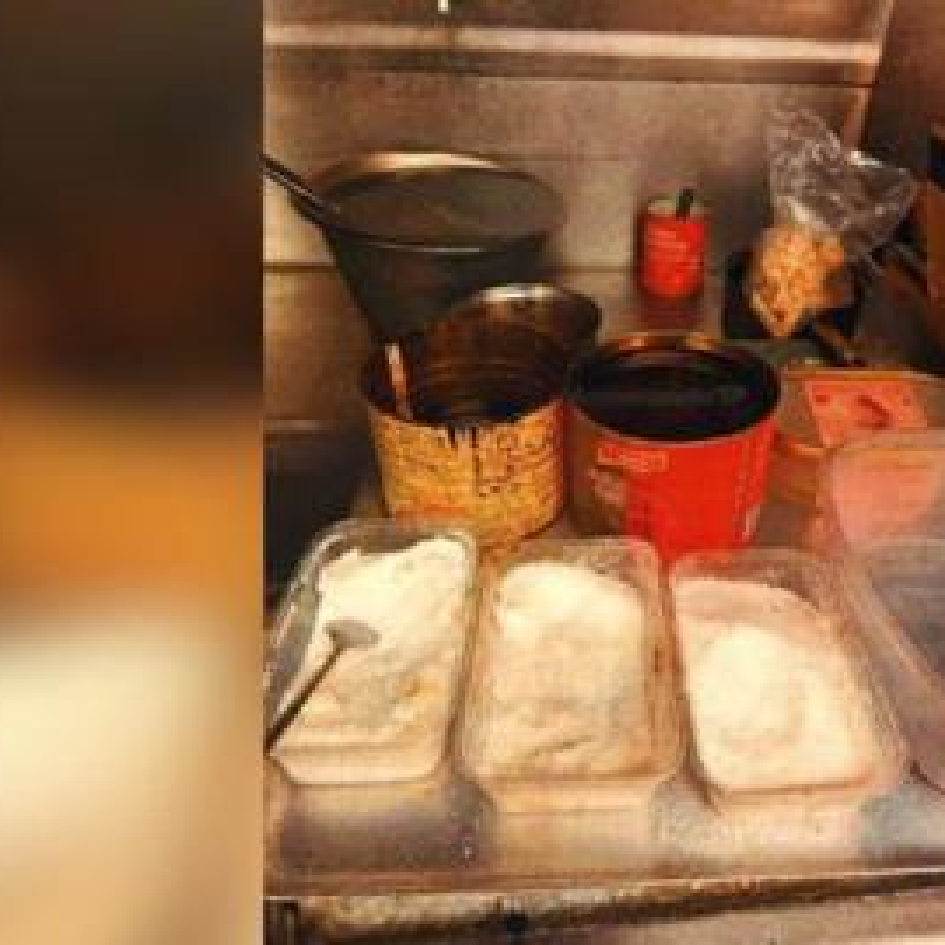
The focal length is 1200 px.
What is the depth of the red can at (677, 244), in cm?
141.4
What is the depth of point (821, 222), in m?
1.35
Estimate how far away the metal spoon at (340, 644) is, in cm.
79.4
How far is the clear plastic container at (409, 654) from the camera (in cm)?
78.1
